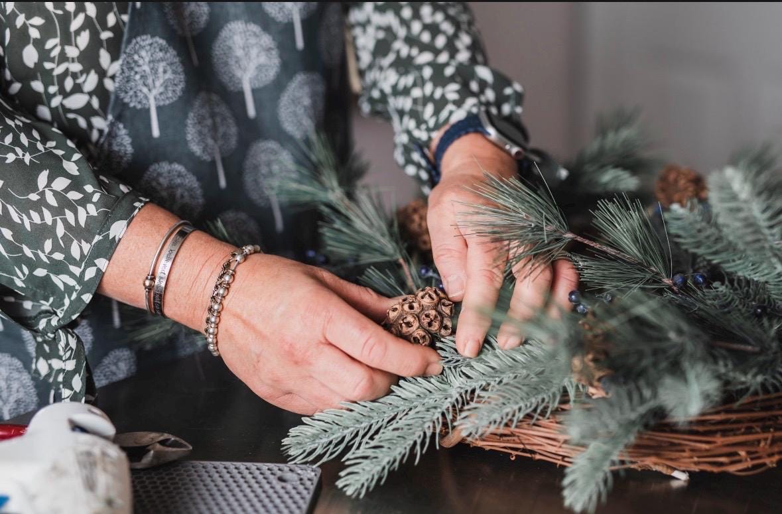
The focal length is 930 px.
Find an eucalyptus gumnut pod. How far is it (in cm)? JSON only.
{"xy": [420, 316], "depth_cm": 54.9}
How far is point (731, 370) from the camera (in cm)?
45.8
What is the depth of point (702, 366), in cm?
44.4
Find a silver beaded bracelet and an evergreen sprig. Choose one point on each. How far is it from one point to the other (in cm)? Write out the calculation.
Silver beaded bracelet: pixel (223, 293), depth: about 56.7 cm
Evergreen sprig: pixel (402, 417), depth: about 52.7 cm
Difference across the image: about 12.9 cm
Depth difference = 56.7 - 52.7 = 4.0 cm
Distance = sqrt(difference across the image^2 + depth difference^2) = sqrt(12.9^2 + 4.0^2) = 13.5 cm
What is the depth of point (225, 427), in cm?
58.4
